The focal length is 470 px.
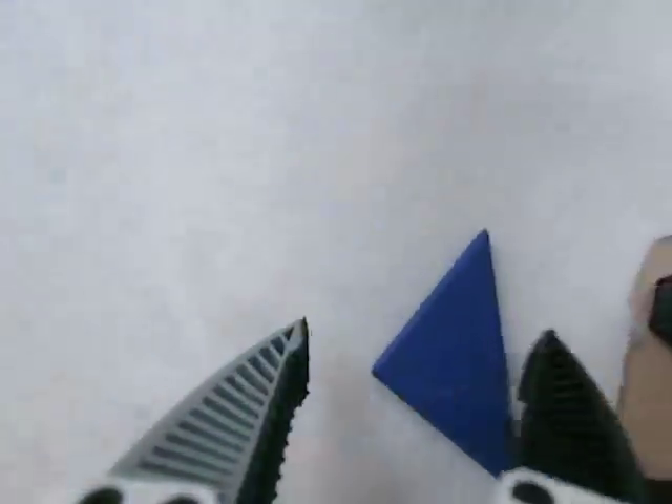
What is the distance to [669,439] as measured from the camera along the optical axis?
11.9cm

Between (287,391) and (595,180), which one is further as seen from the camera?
(595,180)

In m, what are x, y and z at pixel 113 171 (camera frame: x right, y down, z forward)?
(-0.068, -0.025, 0.146)

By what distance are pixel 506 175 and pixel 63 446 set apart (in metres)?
0.152

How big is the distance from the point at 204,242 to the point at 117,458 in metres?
0.069

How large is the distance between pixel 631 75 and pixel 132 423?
0.557 feet

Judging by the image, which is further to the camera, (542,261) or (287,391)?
(542,261)

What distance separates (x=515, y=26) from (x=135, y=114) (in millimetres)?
113

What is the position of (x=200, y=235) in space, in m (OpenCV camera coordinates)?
(-0.040, -0.005, 0.141)

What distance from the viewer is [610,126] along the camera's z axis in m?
0.125

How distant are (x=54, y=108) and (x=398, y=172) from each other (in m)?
0.110

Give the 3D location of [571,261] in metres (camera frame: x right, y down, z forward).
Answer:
(0.062, 0.002, 0.125)

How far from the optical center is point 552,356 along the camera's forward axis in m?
0.108

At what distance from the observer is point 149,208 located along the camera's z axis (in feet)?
0.471

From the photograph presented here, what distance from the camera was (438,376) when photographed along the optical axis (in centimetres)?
12.4

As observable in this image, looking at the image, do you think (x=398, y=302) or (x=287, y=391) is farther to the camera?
(x=398, y=302)

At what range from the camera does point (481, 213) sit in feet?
0.423

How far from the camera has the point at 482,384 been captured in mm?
123

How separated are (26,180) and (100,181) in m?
0.026

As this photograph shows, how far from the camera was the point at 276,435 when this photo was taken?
0.312ft

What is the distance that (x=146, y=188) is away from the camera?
0.144m
